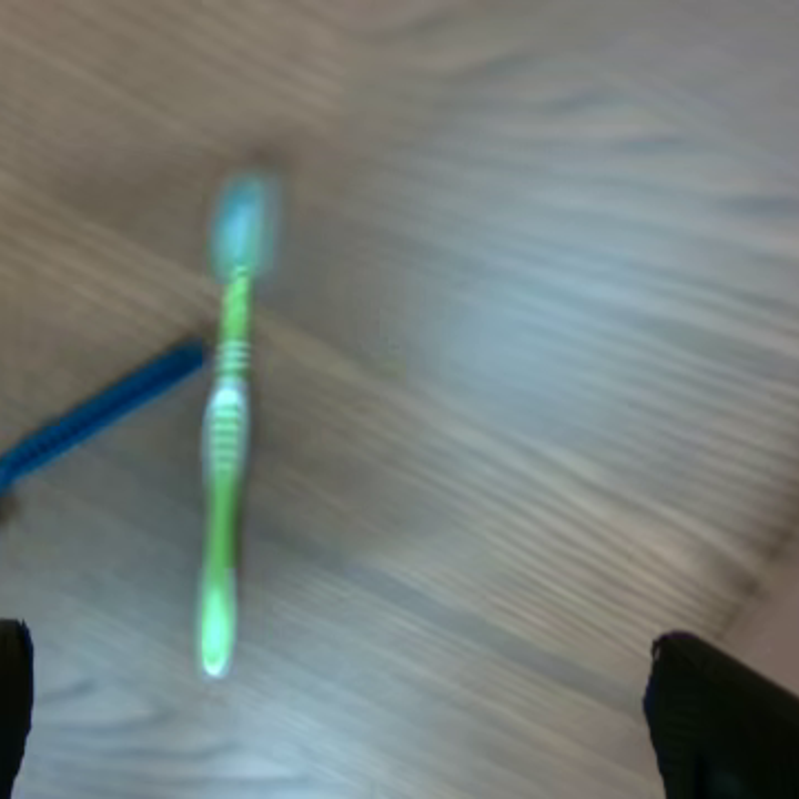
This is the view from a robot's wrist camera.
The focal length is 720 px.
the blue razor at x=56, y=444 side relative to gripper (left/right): left
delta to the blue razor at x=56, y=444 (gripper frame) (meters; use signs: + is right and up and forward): (-0.107, -0.059, 0.161)
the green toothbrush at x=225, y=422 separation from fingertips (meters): 0.181
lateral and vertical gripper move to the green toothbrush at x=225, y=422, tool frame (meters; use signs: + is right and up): (-0.045, -0.053)
